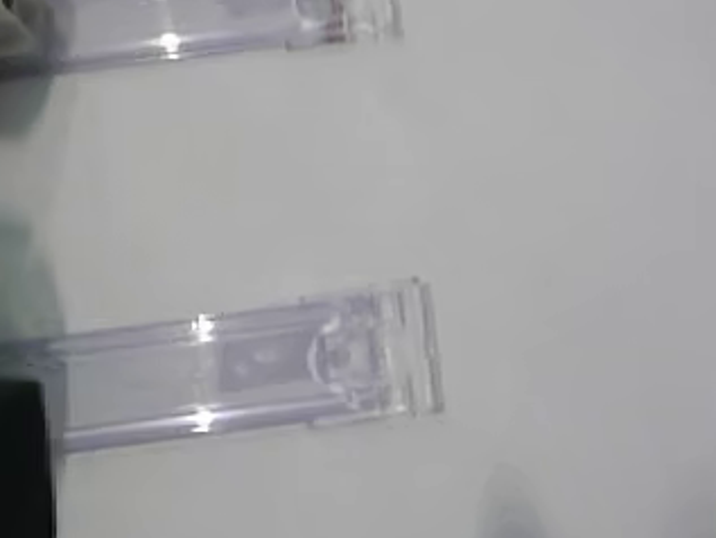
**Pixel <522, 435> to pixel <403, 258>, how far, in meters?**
0.062 m

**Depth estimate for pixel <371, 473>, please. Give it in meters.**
0.305 m

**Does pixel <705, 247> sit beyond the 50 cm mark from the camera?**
no

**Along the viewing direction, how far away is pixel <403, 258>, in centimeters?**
32.5 cm

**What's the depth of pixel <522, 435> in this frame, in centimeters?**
30.2 cm

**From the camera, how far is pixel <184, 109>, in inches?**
14.0 in

